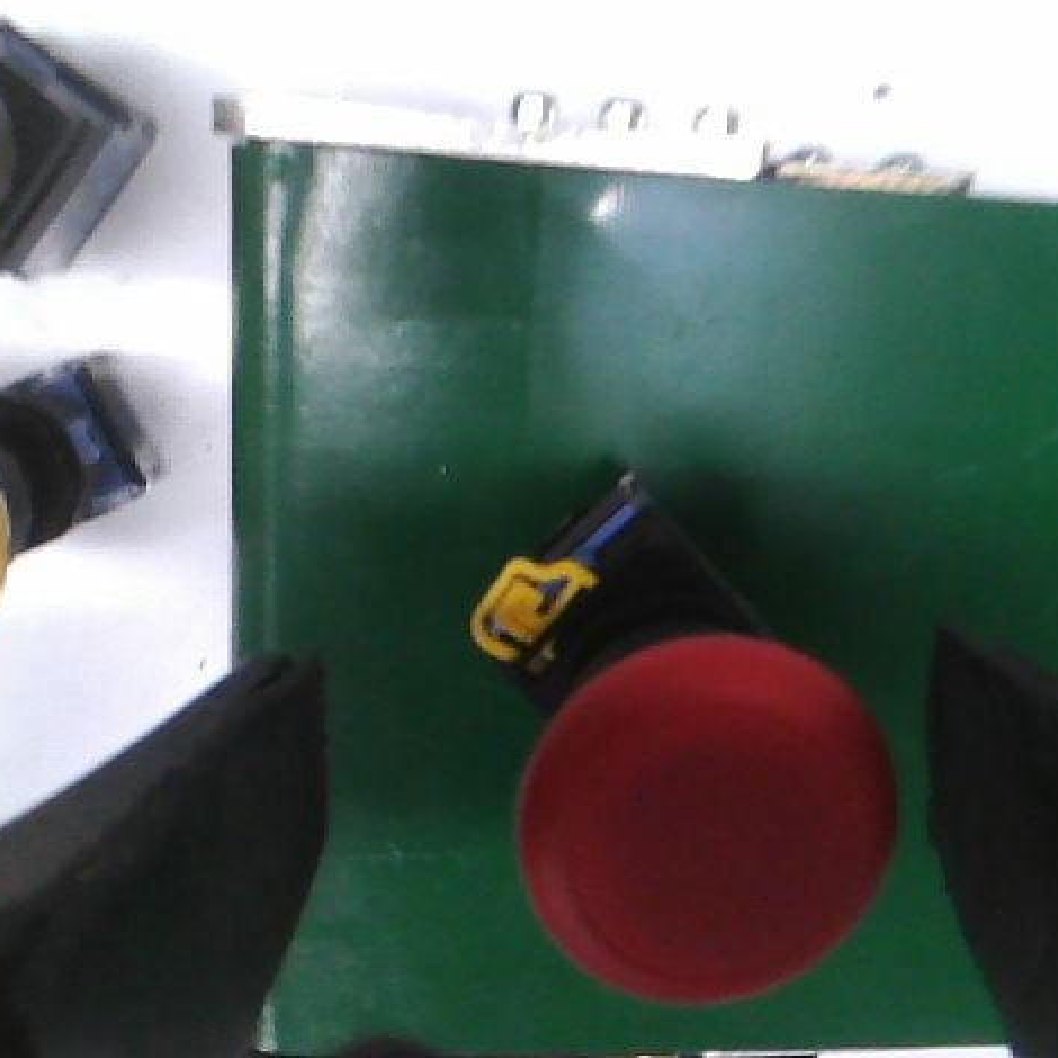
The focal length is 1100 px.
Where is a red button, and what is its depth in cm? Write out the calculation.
Pixel: (710, 804)
Edges: (521, 818), (894, 818)
Apparent span = 894 - 521 = 373 px
Physical span ~ 4.0 cm
Distance = focal length * physical span / apparent span = 1100 * 4.0 / 373 = 11.8 cm
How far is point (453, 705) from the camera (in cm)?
18.0
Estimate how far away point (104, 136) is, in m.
0.196
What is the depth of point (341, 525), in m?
0.172
